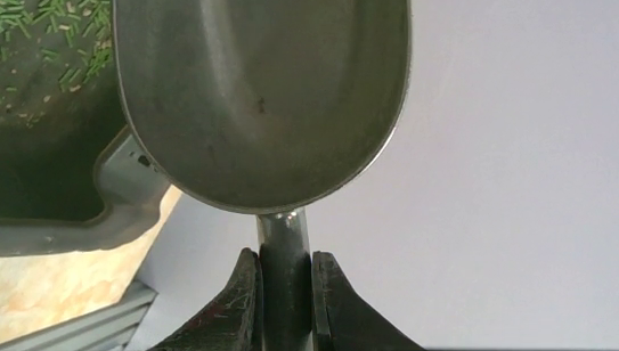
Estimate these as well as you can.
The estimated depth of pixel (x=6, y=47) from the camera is 22 centimetres.
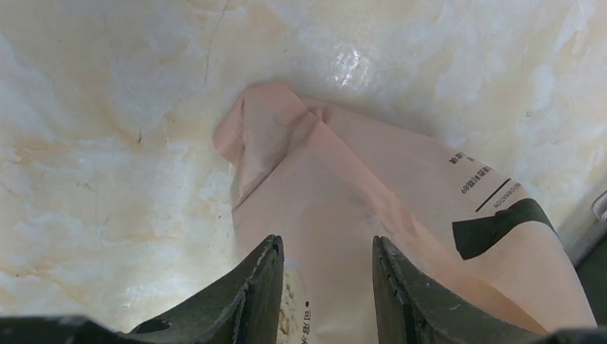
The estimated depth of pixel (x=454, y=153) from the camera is 19 centimetres.
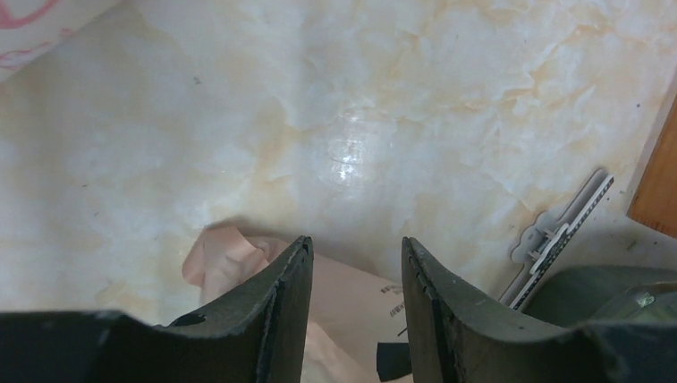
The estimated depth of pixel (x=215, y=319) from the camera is 7 centimetres.
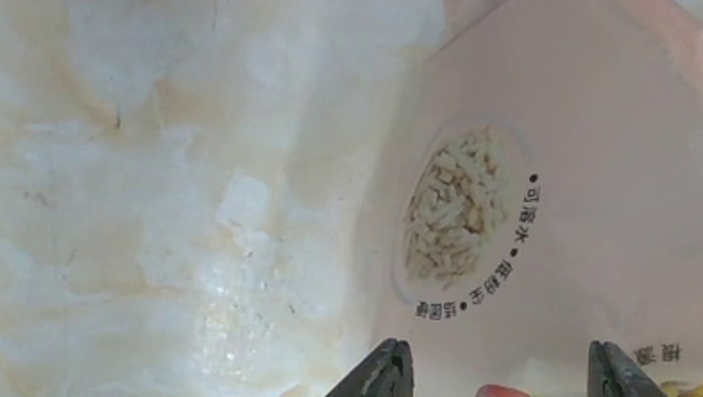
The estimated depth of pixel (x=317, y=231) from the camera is 25 centimetres.
